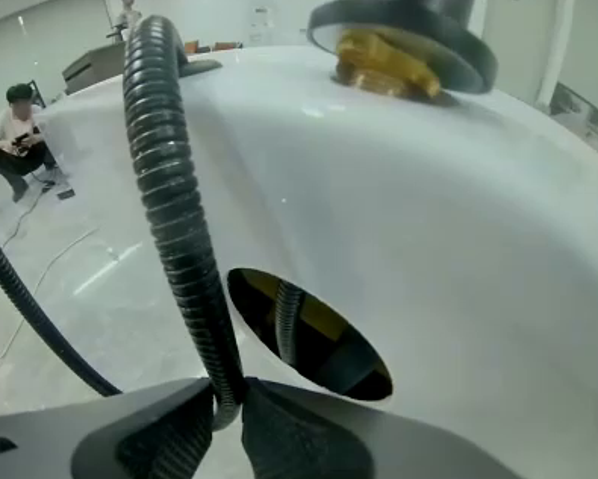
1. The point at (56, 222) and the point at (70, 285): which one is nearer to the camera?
the point at (70, 285)
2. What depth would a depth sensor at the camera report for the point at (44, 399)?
11.6 inches
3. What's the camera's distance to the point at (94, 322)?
19.9 inches
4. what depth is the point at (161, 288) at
24.5 inches
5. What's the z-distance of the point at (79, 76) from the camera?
36.0 inches
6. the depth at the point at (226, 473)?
13.1 inches
